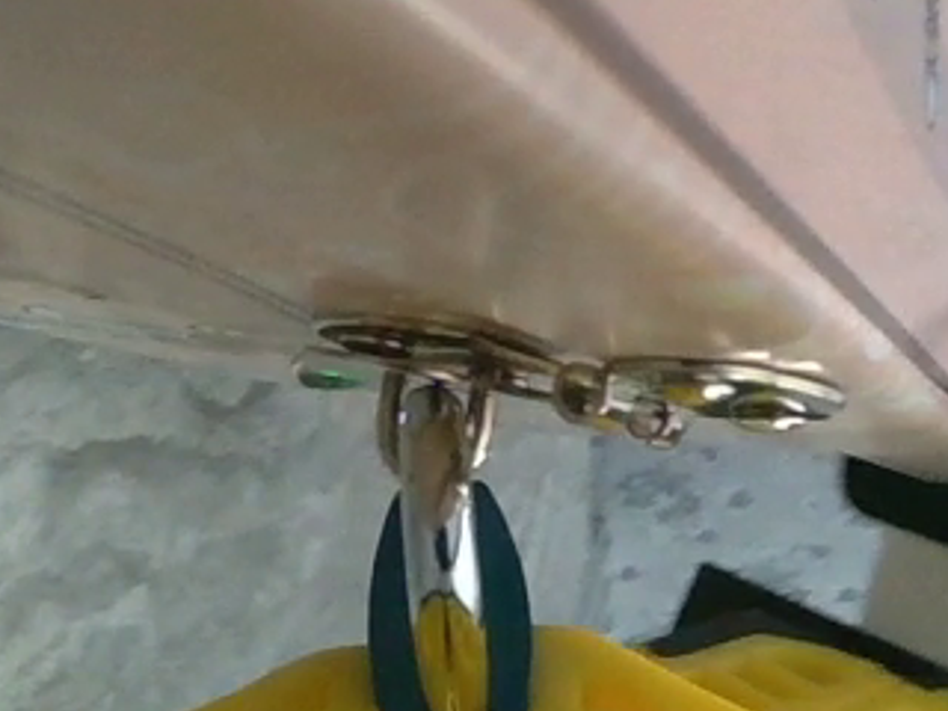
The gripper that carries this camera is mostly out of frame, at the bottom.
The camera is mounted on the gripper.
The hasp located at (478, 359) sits 0.03m from the gripper's fingertips.
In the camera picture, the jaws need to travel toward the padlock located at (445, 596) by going up.
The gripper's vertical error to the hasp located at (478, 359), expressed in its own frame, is 0.03m up.
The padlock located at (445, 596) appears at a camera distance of 0.08m.
